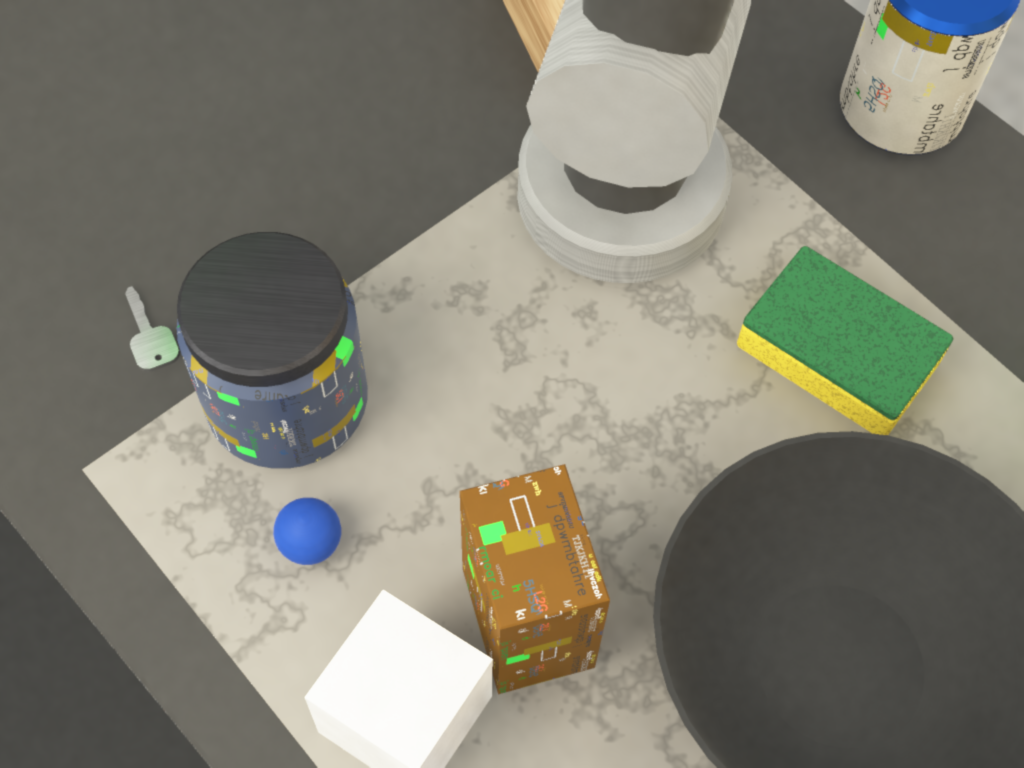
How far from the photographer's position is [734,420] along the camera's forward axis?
0.766m

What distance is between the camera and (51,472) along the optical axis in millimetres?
746

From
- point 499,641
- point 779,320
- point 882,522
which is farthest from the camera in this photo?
point 779,320

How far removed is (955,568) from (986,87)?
580 mm

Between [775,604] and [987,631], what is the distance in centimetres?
10.0

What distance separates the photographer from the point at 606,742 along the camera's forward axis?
685 millimetres

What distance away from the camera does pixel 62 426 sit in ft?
2.488

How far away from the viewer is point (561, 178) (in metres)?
0.794

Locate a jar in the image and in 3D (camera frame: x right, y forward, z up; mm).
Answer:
[273, 349], at (-109, 665, 16)

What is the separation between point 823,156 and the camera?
33.37 inches

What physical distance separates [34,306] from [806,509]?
1.391ft

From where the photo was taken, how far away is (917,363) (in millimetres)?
751

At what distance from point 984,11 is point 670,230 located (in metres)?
0.197

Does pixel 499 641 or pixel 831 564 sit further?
pixel 831 564

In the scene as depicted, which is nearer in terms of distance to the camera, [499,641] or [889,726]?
[499,641]

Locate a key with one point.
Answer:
(150, 339)

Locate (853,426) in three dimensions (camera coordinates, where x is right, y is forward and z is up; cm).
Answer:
(17.9, 76.5, -2.2)

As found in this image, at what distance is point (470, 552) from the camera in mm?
657

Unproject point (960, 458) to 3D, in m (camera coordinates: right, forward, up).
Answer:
(0.233, 0.757, -0.039)
